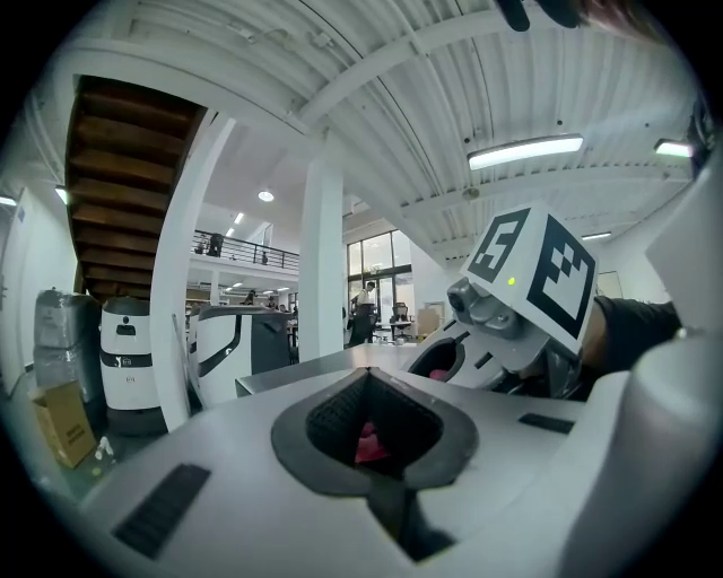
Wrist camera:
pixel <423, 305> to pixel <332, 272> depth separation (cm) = 451
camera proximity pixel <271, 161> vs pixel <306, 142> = pixel <306, 142>
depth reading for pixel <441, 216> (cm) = 285
